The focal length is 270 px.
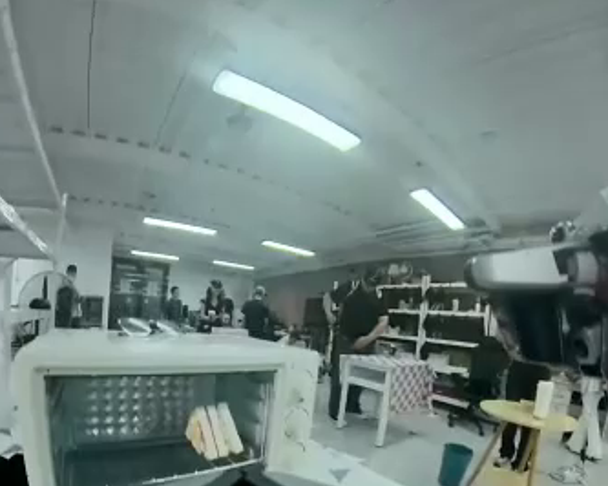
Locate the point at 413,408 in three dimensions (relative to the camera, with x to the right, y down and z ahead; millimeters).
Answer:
(1198, 1575, 2447)

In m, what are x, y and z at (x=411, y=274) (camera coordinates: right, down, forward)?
(1.815, 0.470, 4.686)

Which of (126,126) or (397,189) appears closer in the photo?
(126,126)

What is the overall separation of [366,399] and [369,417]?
0.961 ft

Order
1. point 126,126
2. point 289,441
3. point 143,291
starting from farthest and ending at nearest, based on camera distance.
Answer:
point 143,291 → point 126,126 → point 289,441

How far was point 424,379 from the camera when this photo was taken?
260.1 cm

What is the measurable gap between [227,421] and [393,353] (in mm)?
2982

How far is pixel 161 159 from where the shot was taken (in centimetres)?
308.9

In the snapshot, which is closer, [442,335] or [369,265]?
[442,335]

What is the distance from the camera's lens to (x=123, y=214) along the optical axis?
4.52 meters

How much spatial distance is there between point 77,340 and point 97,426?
25.0 cm

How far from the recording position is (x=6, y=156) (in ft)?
3.21

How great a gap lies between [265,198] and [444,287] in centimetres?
302.1

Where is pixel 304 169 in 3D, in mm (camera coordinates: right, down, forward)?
(12, -905, 3535)

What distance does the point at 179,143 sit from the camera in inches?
116.10

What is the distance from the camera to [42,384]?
17.2cm

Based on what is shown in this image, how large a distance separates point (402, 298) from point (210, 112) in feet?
12.87

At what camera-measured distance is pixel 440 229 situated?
4.58m

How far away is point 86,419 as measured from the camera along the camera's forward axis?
341 millimetres

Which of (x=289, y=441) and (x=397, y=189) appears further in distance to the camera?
(x=397, y=189)

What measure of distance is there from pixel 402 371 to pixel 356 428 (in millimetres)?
851

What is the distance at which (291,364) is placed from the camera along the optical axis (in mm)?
385

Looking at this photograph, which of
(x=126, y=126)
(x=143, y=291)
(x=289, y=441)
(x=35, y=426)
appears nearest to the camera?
(x=35, y=426)
